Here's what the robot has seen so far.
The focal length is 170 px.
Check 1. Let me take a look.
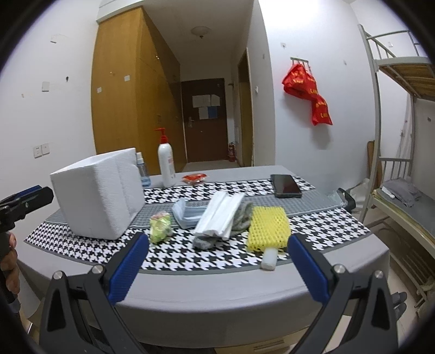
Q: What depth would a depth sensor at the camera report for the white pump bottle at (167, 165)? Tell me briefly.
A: About 52.1 centimetres.
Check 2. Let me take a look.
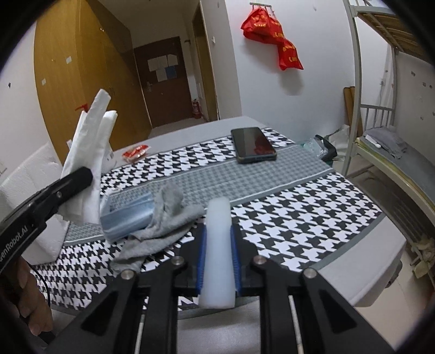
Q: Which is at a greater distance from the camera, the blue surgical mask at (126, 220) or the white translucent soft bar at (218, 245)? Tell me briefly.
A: The blue surgical mask, by depth.
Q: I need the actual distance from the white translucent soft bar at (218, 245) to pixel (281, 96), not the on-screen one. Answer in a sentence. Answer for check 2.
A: I'd say 150.2 centimetres.
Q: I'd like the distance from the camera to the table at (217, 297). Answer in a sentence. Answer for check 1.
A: The camera is 17.7 centimetres from the table at (217, 297).
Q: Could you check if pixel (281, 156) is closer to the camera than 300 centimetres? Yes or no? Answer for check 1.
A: yes
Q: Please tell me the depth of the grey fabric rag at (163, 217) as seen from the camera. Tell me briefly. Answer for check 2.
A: 18.2 centimetres or so.
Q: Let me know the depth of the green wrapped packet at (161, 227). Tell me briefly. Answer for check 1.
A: 28.5 centimetres.
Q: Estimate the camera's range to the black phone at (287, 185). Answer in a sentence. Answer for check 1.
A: The depth is 46.4 centimetres.
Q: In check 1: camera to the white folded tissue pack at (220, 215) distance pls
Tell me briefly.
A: 29.1 centimetres.
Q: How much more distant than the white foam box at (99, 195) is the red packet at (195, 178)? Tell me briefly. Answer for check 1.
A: 29.8 centimetres behind.
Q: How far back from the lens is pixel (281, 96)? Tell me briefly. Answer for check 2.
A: Somewhere near 123.8 centimetres.
